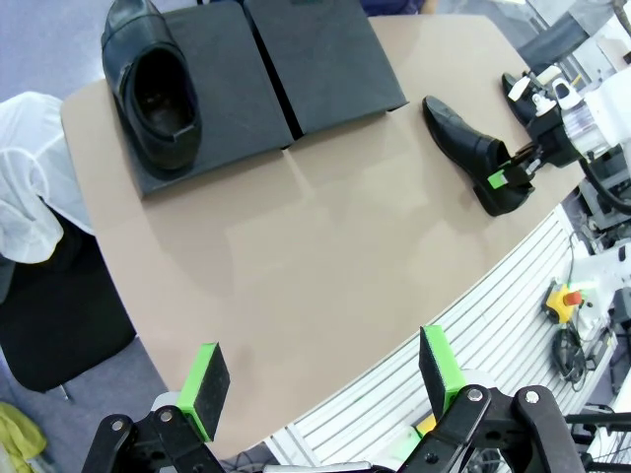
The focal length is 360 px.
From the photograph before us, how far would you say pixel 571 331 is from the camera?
79.4 centimetres

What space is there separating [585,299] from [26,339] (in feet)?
5.059

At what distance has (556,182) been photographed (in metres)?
0.762

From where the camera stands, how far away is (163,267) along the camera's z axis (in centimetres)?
44.1

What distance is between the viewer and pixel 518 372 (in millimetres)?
733

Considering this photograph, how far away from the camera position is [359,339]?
0.499 m

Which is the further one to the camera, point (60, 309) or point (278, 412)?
point (60, 309)

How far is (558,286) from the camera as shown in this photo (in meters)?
0.798

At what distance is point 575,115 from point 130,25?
58.4 centimetres

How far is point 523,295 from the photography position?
0.796 metres

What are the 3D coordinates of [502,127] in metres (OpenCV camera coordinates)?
(0.439, -0.271, 0.737)

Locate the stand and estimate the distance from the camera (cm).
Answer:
[246,90], 45.1 cm

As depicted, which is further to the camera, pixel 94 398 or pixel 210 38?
pixel 94 398

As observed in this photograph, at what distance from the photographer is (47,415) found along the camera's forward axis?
975mm

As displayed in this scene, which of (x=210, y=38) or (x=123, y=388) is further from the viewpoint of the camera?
(x=123, y=388)

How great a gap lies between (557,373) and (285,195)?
2.828ft

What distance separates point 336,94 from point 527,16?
14.232 feet

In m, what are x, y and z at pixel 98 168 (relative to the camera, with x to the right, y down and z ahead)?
(-0.315, -0.108, 0.443)
